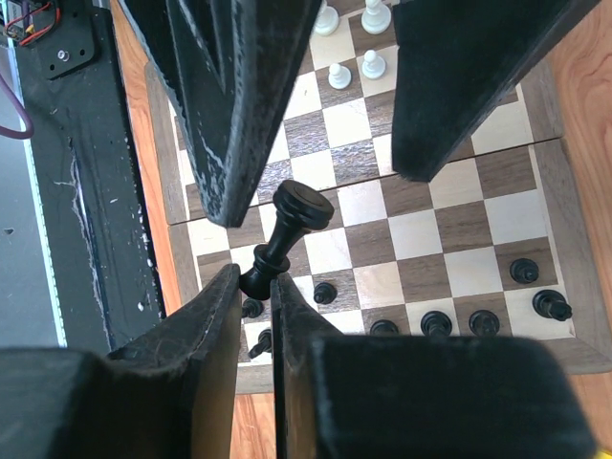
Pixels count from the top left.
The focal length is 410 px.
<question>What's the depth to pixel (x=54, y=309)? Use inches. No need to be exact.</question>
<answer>about 16in</answer>
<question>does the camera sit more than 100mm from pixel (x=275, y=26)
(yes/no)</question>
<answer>no</answer>
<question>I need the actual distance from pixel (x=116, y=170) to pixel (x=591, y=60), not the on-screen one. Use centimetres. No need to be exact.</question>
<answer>about 38cm</answer>
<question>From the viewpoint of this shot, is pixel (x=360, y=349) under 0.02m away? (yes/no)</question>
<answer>no</answer>
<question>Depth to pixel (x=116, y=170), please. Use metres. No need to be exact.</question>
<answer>about 0.38m</answer>
